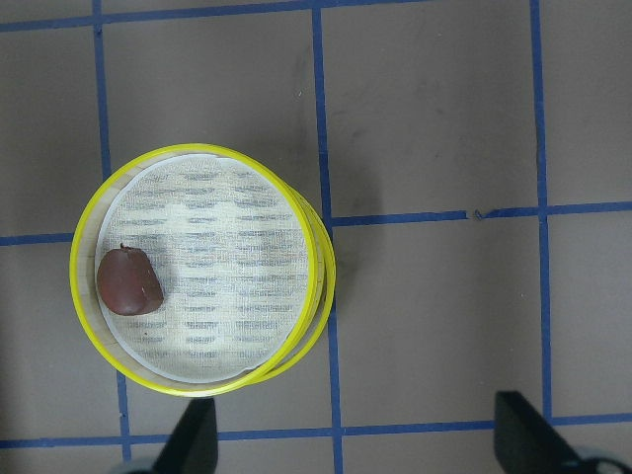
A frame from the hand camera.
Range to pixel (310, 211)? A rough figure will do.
465 mm

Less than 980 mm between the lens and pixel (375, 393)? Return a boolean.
True

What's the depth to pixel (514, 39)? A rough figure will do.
495 mm

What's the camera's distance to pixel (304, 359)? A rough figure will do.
520 mm

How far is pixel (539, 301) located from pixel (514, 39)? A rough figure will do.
290 mm

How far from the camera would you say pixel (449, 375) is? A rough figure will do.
516 mm

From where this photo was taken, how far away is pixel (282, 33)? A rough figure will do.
501 mm

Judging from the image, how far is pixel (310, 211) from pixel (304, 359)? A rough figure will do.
175 mm

